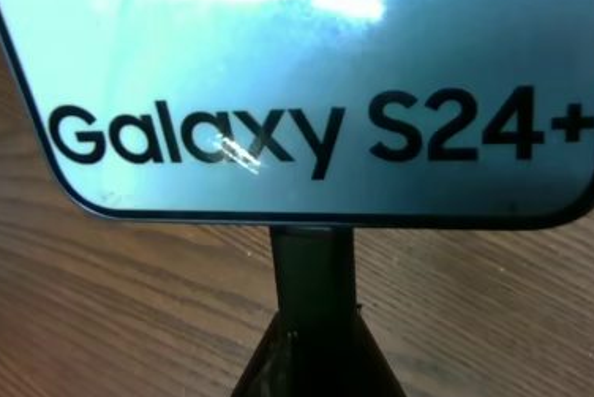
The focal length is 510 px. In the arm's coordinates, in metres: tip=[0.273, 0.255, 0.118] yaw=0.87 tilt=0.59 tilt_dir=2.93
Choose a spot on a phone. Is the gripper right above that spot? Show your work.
Phone: pixel (316, 45)
Going straight down, the gripper lands at: (424, 257)
Error right in the picture ≈ 0.012 m, after correcting for the viewing angle (in raw pixels, the point is left of the landing spot)
Error up in the picture ≈ 0.043 m
Picture right, in the arm's axes = (cos(yaw), sin(yaw)) = (cos(0.87), sin(0.87)) = (0.645, 0.764)
Picture up, in the arm's axes = (-sin(yaw), cos(yaw)) = (-0.764, 0.645)
Move = error right × picture right + error up × picture up = 0.012 × (0.645, 0.764) + 0.043 × (-0.764, 0.645) = (-0.025, 0.037) m
Goal = tip + move = (0.273, 0.255) + (-0.025, 0.037) = (0.248, 0.292) m
Distance to move = √((-0.025)² + 0.037²) = 0.045 m
Lined up (within 0.02 m)? 0.045 ≥ 0.02, so no
